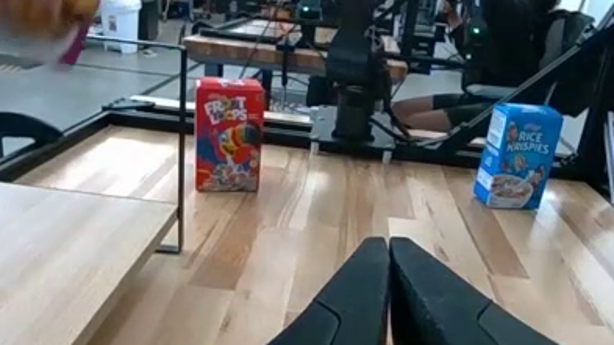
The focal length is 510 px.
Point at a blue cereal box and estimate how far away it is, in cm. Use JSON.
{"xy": [525, 125], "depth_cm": 59.5}
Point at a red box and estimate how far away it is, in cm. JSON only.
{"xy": [227, 99], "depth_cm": 54.7}
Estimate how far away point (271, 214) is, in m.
0.55
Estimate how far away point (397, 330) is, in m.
0.09
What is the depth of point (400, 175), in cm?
70.5
